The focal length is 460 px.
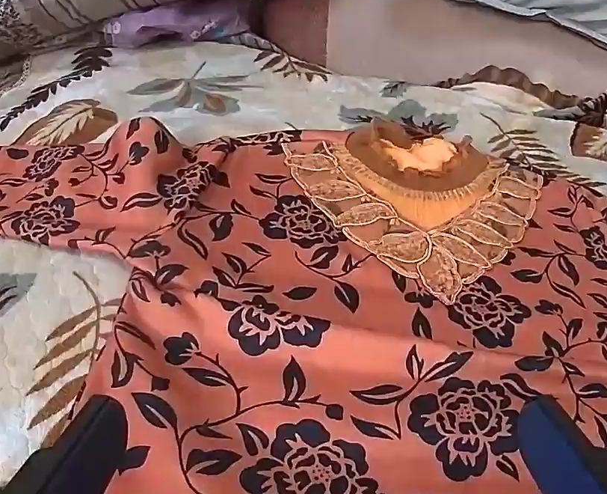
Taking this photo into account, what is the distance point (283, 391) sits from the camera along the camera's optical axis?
0.271 m

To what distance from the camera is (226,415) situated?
0.258 m

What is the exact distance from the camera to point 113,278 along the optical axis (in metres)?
0.339

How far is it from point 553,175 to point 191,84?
0.460 meters

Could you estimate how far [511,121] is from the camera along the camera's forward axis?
1.863 feet

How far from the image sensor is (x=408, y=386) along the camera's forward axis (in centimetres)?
27.5

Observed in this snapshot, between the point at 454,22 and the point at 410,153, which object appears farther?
the point at 454,22

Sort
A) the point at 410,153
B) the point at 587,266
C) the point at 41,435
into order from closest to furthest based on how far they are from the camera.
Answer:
the point at 41,435 → the point at 587,266 → the point at 410,153

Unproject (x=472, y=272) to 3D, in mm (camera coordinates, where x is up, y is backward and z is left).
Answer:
(-21, -366, -141)

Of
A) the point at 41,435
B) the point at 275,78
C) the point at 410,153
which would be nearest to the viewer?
the point at 41,435

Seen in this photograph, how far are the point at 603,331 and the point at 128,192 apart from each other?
0.427m

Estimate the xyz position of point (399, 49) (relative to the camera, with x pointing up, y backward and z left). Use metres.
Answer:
(0.297, -0.635, -0.142)

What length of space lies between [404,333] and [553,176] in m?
0.296

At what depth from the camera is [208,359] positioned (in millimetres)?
288

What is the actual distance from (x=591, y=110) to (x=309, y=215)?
51.1 centimetres

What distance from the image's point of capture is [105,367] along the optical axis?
26.4cm

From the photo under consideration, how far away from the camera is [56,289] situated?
0.323 meters

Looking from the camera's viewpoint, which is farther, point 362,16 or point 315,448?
point 362,16

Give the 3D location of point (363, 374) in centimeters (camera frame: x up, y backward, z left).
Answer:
(-8.0, -27.9, -3.8)

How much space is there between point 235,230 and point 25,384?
0.207 meters

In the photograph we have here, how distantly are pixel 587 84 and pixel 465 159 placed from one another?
0.368 m

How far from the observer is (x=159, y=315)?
0.300 m

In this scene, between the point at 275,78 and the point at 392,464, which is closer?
the point at 392,464
